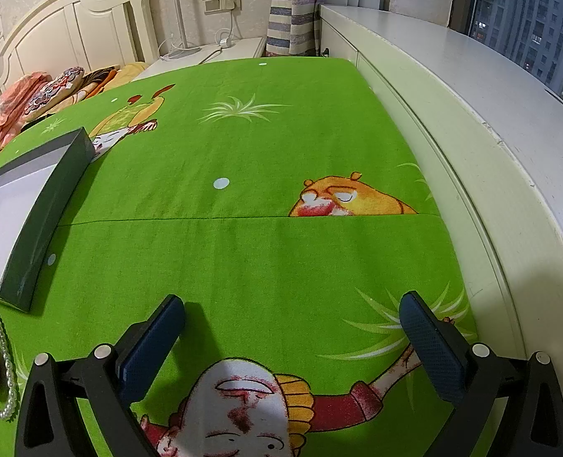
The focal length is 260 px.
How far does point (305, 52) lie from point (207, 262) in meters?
0.71

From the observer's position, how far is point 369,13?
0.20 meters

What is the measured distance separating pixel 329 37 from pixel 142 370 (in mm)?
637

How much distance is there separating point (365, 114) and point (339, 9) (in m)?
0.32

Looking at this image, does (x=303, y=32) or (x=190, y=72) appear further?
(x=303, y=32)

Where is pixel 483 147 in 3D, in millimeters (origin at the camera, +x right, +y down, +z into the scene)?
(98, -39, 92)

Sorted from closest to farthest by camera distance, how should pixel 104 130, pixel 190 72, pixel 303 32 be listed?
1. pixel 104 130
2. pixel 190 72
3. pixel 303 32

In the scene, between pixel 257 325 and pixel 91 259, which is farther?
pixel 91 259

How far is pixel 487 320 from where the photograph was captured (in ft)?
0.29

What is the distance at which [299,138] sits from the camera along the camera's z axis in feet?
0.60

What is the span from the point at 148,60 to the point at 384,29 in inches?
49.95

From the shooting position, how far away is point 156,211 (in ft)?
0.49

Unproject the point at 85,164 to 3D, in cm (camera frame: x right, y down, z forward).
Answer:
(-19.0, -6.1, 18.9)

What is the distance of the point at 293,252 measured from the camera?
0.13m

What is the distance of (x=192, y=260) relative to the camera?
129 mm

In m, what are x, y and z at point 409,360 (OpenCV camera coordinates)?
(0.056, 0.059, 0.093)

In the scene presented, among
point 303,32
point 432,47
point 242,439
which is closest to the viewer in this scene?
point 242,439

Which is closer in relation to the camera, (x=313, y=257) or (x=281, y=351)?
(x=281, y=351)

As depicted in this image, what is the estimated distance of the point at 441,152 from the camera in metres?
0.13

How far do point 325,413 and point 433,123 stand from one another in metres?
0.17

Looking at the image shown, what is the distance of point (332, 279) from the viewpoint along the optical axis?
0.12m

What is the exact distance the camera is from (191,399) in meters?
0.09

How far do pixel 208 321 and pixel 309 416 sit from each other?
62mm
